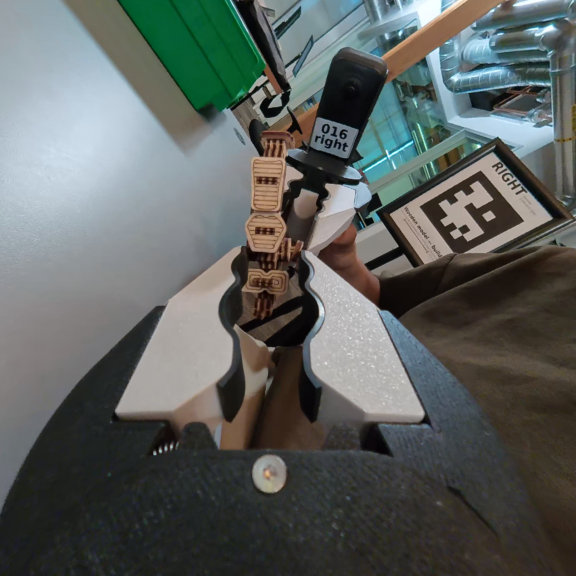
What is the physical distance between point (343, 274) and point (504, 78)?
3.81 metres

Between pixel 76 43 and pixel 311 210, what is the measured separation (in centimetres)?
21.6

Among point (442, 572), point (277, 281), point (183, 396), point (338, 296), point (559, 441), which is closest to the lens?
point (442, 572)

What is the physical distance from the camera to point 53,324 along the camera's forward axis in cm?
10.7

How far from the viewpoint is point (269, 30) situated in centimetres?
136.5

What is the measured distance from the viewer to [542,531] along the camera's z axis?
0.573 feet

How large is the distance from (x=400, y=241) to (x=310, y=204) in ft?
1.81

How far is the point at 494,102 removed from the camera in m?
3.45

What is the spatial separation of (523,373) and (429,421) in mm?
232

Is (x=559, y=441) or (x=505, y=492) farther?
(x=559, y=441)

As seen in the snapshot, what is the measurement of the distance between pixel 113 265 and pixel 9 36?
14.4 cm

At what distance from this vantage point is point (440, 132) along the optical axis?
14.190ft

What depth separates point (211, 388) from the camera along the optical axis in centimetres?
6.9

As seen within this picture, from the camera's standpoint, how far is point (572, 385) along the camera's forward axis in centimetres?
21.7

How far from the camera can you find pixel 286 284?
0.14 m

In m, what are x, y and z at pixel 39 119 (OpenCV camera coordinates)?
(-0.131, -0.089, 0.142)

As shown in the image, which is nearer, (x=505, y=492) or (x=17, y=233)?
(x=505, y=492)

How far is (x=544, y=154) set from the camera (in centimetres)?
266.9

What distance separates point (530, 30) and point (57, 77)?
3232 millimetres

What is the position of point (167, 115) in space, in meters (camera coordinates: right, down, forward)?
(-0.126, -0.180, 0.286)

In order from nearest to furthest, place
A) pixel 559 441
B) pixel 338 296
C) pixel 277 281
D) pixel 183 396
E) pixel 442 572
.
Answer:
pixel 442 572, pixel 183 396, pixel 338 296, pixel 277 281, pixel 559 441

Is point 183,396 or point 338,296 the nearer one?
point 183,396

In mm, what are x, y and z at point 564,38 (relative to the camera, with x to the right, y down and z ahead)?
(1798, -1641, 1913)
